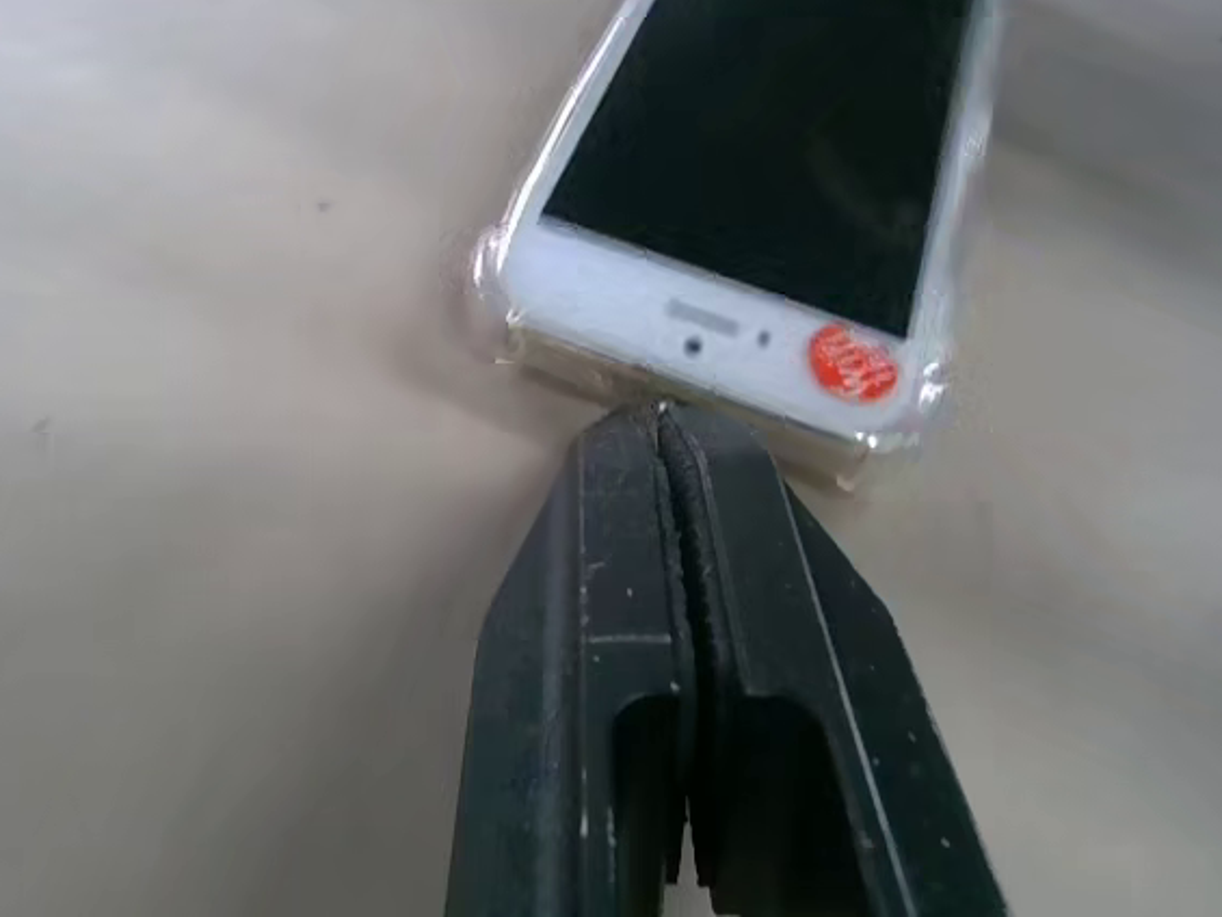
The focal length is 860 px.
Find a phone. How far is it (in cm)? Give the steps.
Pixel: (729, 226)
Edge pixels: (565, 101), (968, 174)
Apparent span = √((968 − 565)² + (174 − 101)²) = 410 px
Physical span ≈ 6.5 cm
Depth = focal length × physical span / apparent span = 860 × 6.5 / 410 = 13.6 cm
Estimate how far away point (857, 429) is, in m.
0.11
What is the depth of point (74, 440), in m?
0.10
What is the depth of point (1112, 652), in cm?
10.1
